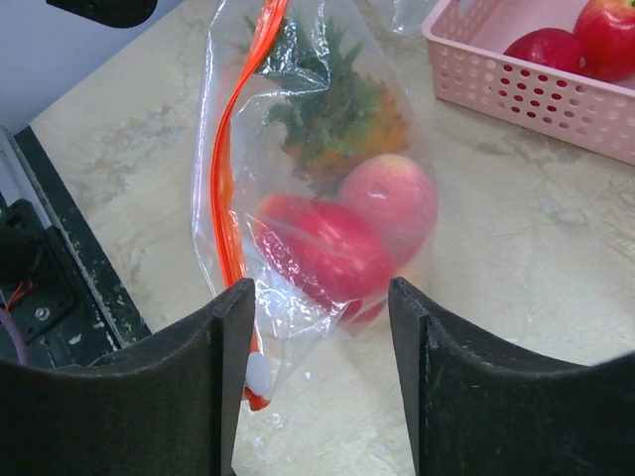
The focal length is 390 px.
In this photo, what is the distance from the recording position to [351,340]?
343mm

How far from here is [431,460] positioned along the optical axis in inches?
3.61

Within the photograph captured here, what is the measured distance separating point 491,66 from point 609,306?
0.729ft

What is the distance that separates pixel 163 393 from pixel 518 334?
0.31 m

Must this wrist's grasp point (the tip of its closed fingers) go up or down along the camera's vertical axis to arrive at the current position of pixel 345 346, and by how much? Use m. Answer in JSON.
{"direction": "down", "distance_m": 0.075}

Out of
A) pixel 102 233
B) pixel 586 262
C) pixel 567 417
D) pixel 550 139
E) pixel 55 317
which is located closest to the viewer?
pixel 567 417

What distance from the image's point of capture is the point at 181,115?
512 millimetres

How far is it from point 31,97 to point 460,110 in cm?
63.3

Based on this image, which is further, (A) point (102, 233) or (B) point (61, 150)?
(B) point (61, 150)

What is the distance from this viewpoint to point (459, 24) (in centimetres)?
39.7

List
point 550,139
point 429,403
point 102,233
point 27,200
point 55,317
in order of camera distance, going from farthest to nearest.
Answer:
point 27,200, point 102,233, point 55,317, point 550,139, point 429,403

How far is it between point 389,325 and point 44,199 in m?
0.48

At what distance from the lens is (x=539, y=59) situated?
33.0cm

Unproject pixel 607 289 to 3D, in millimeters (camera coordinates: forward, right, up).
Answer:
(309, 228, -37)

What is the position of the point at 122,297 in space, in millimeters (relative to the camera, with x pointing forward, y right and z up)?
(423, -220, -59)

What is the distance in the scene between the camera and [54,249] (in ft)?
1.52

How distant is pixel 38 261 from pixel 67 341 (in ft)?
0.36

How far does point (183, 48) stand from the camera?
57.0 cm

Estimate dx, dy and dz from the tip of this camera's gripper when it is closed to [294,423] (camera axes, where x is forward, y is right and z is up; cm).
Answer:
(17.7, -2.4, -13.7)

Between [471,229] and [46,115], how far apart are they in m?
0.63

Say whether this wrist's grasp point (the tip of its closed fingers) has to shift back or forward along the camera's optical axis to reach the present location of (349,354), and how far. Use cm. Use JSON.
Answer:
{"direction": "forward", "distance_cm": 18.9}

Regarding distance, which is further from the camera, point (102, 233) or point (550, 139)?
point (102, 233)

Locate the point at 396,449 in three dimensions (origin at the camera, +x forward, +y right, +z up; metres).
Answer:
(0.301, 0.056, -0.161)

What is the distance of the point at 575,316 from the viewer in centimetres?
30.7

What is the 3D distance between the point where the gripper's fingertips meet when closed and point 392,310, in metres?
0.03

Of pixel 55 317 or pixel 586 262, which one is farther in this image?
pixel 55 317

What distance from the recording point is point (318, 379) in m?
0.34
